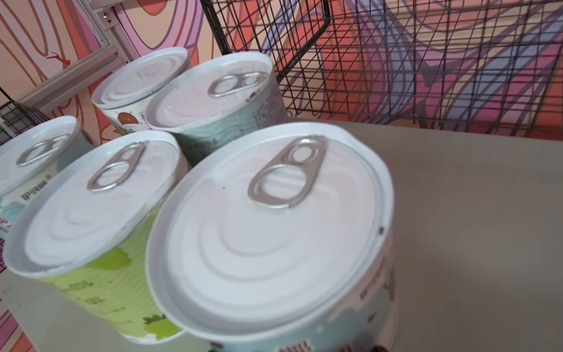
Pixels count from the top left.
The distance between the camera and the green can at (x=96, y=228) comes out to 109 mm.
The surface at (x=236, y=248) has a depth from the camera of 82 mm.
The surface at (x=484, y=60) sits 294 mm from the camera.
Between the surface at (x=85, y=72) and the blue can at (x=270, y=228), the one more in the foreground is the blue can at (x=270, y=228).
Looking through the camera, the surface at (x=81, y=288) is about 103 mm away.
In camera coordinates, the surface at (x=285, y=310) has a depth of 63 mm.
The surface at (x=512, y=151) sits 148 mm from the camera.
